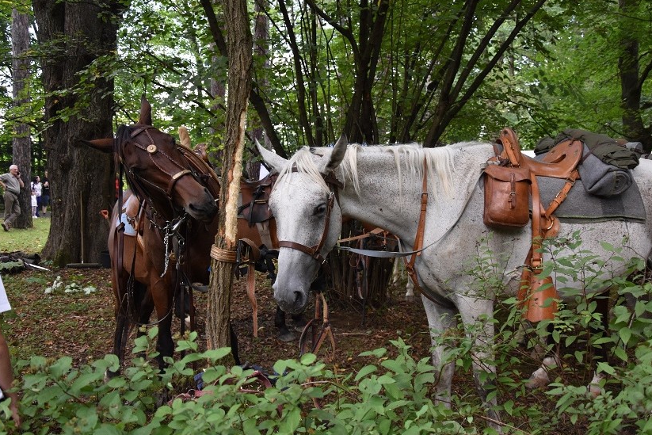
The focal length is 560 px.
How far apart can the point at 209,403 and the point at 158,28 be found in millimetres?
5986

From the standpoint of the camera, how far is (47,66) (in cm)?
966

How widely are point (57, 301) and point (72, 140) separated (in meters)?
2.84

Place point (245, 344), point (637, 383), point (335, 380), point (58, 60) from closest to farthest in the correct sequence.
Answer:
point (637, 383), point (335, 380), point (245, 344), point (58, 60)

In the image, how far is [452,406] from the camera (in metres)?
3.68

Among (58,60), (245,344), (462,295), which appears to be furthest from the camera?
(58,60)

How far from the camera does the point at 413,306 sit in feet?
23.5

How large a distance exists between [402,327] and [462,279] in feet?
10.4

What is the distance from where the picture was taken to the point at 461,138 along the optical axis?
858 centimetres

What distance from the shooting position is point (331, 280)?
6.70 m

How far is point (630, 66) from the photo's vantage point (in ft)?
29.6

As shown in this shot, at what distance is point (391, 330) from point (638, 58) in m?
6.30

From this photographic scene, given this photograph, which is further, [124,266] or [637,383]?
[124,266]

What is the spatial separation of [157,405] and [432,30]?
16.9ft

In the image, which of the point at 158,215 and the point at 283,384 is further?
the point at 158,215

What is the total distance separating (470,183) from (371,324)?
10.9 feet

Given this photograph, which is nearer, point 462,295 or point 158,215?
point 462,295

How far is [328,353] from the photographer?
521 cm

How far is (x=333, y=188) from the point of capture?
341cm

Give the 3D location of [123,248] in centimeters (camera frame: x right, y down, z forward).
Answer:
(-164, 25, 455)

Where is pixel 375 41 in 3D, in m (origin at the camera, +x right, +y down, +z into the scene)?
(0.51, -1.83, 5.82)

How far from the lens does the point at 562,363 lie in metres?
2.62

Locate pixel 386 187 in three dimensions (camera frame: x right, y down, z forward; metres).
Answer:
(0.37, -0.19, 3.49)
